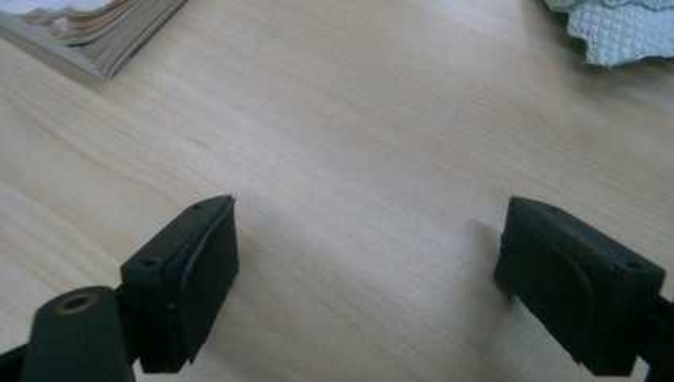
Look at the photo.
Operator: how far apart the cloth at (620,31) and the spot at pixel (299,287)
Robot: 136 mm
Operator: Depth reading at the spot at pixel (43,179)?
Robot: 114 mm
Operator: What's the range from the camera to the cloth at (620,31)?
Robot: 116 mm
